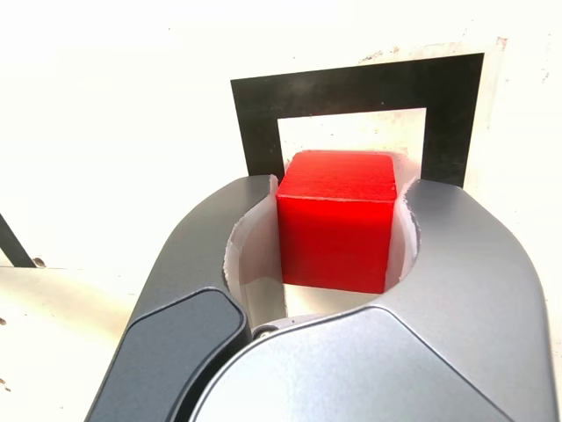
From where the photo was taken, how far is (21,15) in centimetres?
14.8

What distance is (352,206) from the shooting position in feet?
0.36

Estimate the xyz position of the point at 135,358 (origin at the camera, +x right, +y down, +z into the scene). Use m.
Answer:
(-0.027, 0.027, 0.063)

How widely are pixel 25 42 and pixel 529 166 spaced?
227 millimetres

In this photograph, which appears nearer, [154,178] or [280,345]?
[280,345]

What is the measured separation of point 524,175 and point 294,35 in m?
0.11

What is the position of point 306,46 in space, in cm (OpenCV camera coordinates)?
(1.1, -6.4, 13.3)

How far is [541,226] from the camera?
15.4 centimetres

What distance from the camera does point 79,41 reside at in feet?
0.49

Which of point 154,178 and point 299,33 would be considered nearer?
point 299,33

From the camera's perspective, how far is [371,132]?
14.6cm

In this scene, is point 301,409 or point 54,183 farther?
point 54,183

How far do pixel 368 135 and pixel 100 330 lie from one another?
249mm

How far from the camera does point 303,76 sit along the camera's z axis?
0.14m

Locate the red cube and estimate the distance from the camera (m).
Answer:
[336, 236], 0.115 m

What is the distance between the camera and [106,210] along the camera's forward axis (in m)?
0.20

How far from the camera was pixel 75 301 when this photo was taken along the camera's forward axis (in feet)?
0.83

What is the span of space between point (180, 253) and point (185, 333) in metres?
0.03
